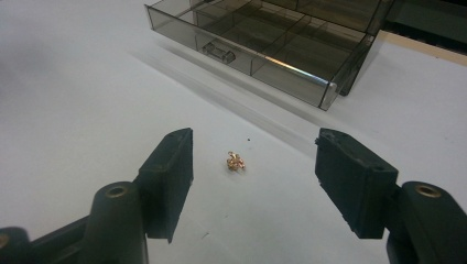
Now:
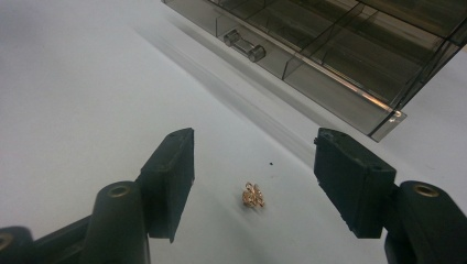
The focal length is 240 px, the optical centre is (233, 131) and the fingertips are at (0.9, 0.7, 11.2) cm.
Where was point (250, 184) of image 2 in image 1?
[232, 152]
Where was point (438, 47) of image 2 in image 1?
[361, 39]
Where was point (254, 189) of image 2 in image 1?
[236, 156]
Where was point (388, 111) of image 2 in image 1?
[325, 84]
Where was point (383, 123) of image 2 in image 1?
[325, 94]
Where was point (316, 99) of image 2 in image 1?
[278, 86]
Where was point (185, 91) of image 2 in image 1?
[176, 96]
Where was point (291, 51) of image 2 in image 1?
[254, 51]
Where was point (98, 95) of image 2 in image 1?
[105, 104]
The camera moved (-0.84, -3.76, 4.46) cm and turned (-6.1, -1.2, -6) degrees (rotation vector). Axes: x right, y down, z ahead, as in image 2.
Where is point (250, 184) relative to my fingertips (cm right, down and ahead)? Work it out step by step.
Same point in image 1: (232, 152)
Lens distortion: small
With the camera's turn undone = (232, 152) rotated by (6.1, 1.2, 6) degrees = (236, 126)
Disparity in y = 126 − 184 = -58 px
Pixels from centre = 126 − 131 = -5 px
Depth = (focal length × move down − pixels from centre × move ahead) / disparity = (240 × (-3.76) − (-5) × 4.46) / (-58) = (-902.4 − (-22.3)) / (-58) = -880.1 / (-58) = 15.2 cm
Right of the camera = (x − centre x) × depth / focal length = (250 − 233) × 15.2 / 240 = 1.1 cm
Down from the camera = (y − centre y) × depth / focal length = (184 − 131) × 15.2 / 240 = 3.4 cm
Offset = (right, down, depth) − fingertips = (1.1, 3.4, 15.2) − (0.9, 0.7, 11.2) = (0.2, 2.7, 4.0) cm
Would closing now pinch that exact spot? no
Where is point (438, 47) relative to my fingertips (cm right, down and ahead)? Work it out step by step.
Same point in image 1: (361, 39)
Lens distortion: small
With the camera's turn undone = (361, 39) rotated by (6.1, 1.2, 6) degrees = (384, 22)
Disparity in x = 384 − 438 = -54 px
Pixels from centre = 384 − 233 = 151 px
Depth = (focal length × move right − pixels from centre × move ahead) / disparity = (240 × (-0.84) − 151 × 4.46) / (-54) = (-201.6 − 673.46) / (-54) = -875.06 / (-54) = 16.2 cm
Right of the camera ≈ 14.0 cm
Down from the camera ≈ -5.7 cm
Offset = (right, down, depth) − fingertips = (14.0, -5.7, 16.2) − (0.9, 0.7, 11.2) = (13.1, -6.4, 5.0) cm
Would closing now pinch that exact spot? no
